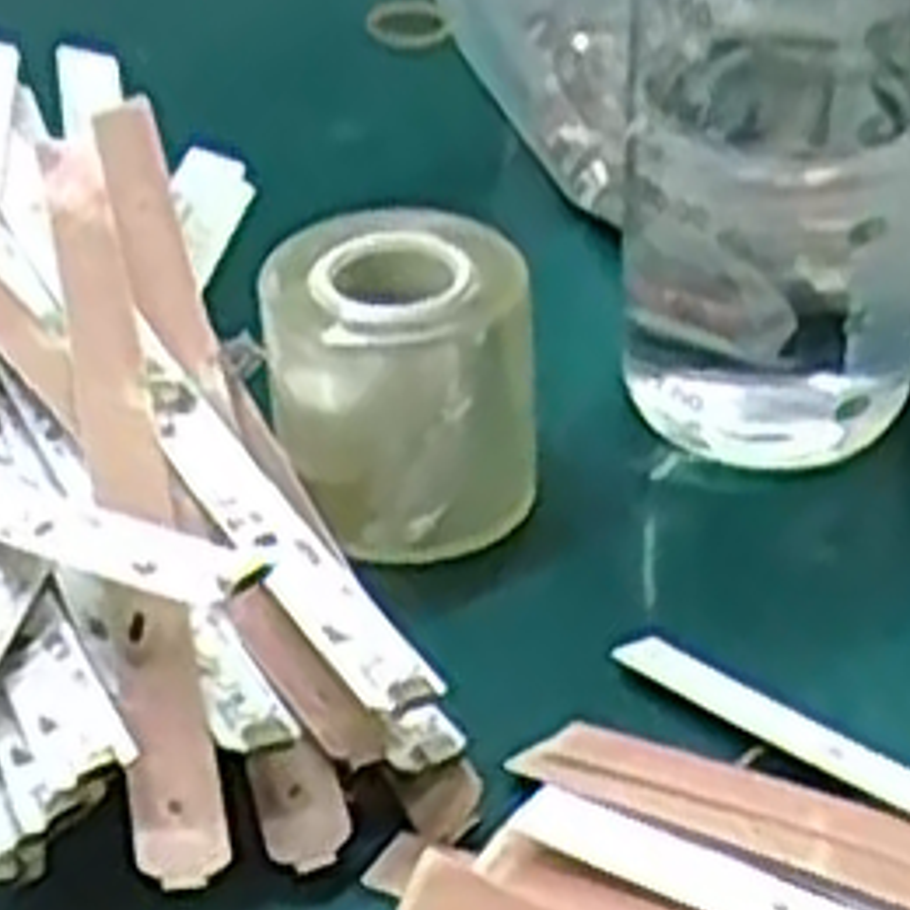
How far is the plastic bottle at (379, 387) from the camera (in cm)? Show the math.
Edge pixels: (396, 208), (396, 568)
Physical span ~ 8.8 cm
Apparent span = 568 - 208 = 360 px
Focal length ~ 2070 px
Distance = focal length * physical span / apparent span = 2070 * 8.8 / 360 = 50.6 cm
